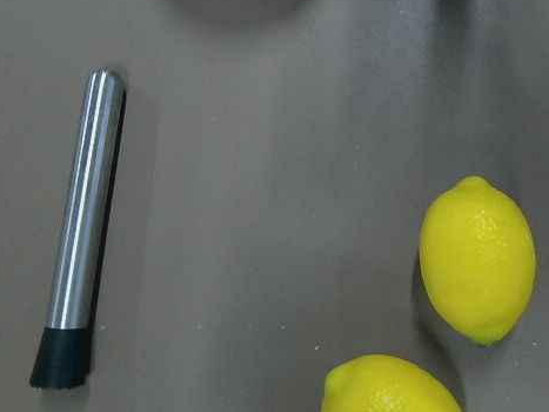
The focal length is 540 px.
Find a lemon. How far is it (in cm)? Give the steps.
Position in the image: (476, 237)
Opposite edges: (428, 209), (526, 307)
Span in the image = sqrt((526 - 428)**2 + (307 - 209)**2) = 139 px
Actual span ~ 7.4 cm
Depth = focal length * actual span / span in the image = 540 * 7.4 / 139 = 28.7 cm
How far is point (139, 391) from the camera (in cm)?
35.0
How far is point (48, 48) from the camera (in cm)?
40.2
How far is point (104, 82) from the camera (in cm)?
37.2
